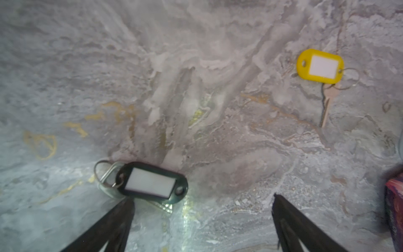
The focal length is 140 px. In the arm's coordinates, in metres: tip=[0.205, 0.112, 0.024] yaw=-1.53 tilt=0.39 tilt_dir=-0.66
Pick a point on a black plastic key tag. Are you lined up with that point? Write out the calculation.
Black plastic key tag: pixel (153, 183)
Going straight down, the gripper lands at: (195, 189)
Gap right in the image ≈ -0.031 m
Gap up in the image ≈ 0.010 m
Image right, in the arm's axes = (cos(yaw), sin(yaw)) = (cos(-1.53), sin(-1.53)) = (0.041, -0.999)
Image up, in the arm's axes = (-sin(yaw), cos(yaw)) = (0.999, 0.041)
Move = gap right · image right + gap up · image up = -0.031 · (0.041, -0.999) + 0.010 · (0.999, 0.041) = (0.009, 0.031) m
New position = tip + move = (0.205, 0.112) + (0.009, 0.031) = (0.214, 0.143) m
Length of the move = √(0.009² + 0.031²) = 0.032 m
Lined up (within 0.02 m)? 0.032 ≥ 0.02, so no
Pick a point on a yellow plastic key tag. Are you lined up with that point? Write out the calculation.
Yellow plastic key tag: pixel (320, 66)
Going straight down, the gripper lands at: (195, 189)
Gap right in the image ≈ 0.105 m
Gap up in the image ≈ 0.088 m
Image right, in the arm's axes = (cos(yaw), sin(yaw)) = (cos(-1.53), sin(-1.53)) = (0.041, -0.999)
Image up, in the arm's axes = (-sin(yaw), cos(yaw)) = (0.999, 0.041)
Move = gap right · image right + gap up · image up = 0.105 · (0.041, -0.999) + 0.088 · (0.999, 0.041) = (0.092, -0.101) m
New position = tip + move = (0.205, 0.112) + (0.092, -0.101) = (0.297, 0.011) m
Length of the move = √(0.092² + (-0.101)²) = 0.137 m
Lined up (within 0.02 m)? 0.137 ≥ 0.02, so no
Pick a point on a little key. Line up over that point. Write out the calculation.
Little key: pixel (327, 102)
Going straight down, the gripper lands at: (195, 189)
Gap right in the image ≈ 0.124 m
Gap up in the image ≈ 0.060 m
Image right, in the arm's axes = (cos(yaw), sin(yaw)) = (cos(-1.53), sin(-1.53)) = (0.041, -0.999)
Image up, in the arm's axes = (-sin(yaw), cos(yaw)) = (0.999, 0.041)
Move = gap right · image right + gap up · image up = 0.124 · (0.041, -0.999) + 0.060 · (0.999, 0.041) = (0.065, -0.121) m
New position = tip + move = (0.205, 0.112) + (0.065, -0.121) = (0.270, -0.009) m
Length of the move = √(0.065² + (-0.121)²) = 0.137 m
Already lined up (within 0.02 m)? 0.137 ≥ 0.02, so no
